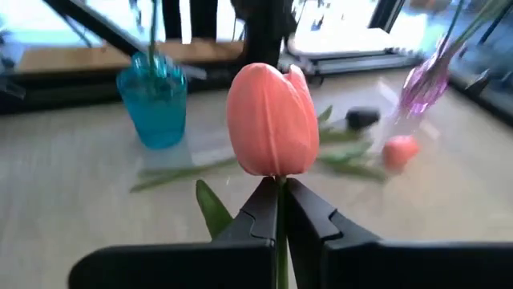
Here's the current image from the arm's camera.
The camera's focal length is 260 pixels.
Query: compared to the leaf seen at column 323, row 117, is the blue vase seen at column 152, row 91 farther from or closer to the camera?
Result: closer
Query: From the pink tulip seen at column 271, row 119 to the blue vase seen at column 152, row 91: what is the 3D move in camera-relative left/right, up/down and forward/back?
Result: left: 4.5 in / up: 1.7 in / forward: 6.4 in
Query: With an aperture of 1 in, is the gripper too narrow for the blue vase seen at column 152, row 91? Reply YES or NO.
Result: YES
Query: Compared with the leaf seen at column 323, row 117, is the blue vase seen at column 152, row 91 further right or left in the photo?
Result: left
